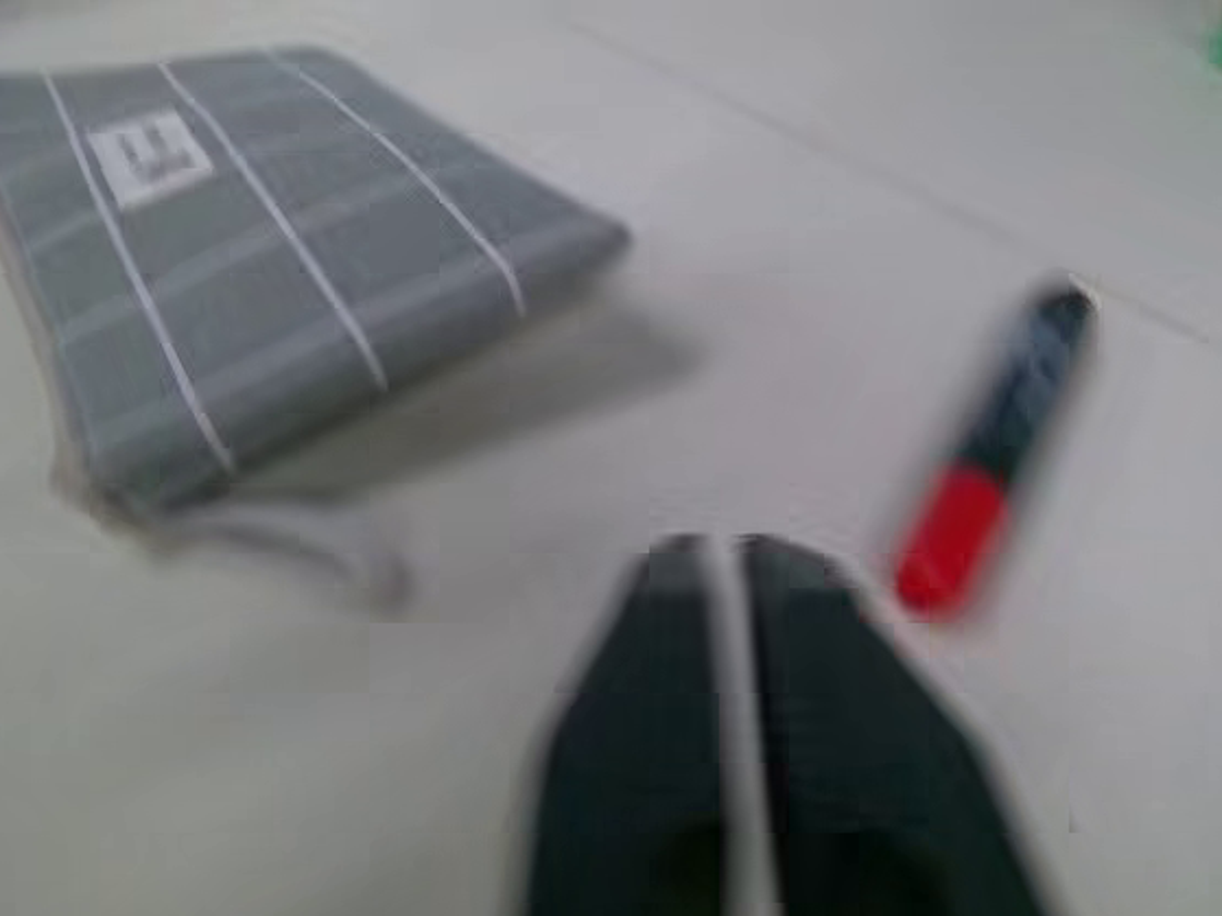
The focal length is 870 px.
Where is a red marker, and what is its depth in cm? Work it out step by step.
Position in the image: (958, 530)
Opposite edges: (966, 434), (1025, 465)
Size in pixels = √((1025 − 966)² + (465 − 434)²) = 67 px
True size ≈ 1.4 cm
Distance from the camera = focal length × true size / size in pixels = 870 × 1.4 / 67 = 18.2 cm
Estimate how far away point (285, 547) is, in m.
0.164
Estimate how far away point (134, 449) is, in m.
0.156
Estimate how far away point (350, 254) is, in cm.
19.3
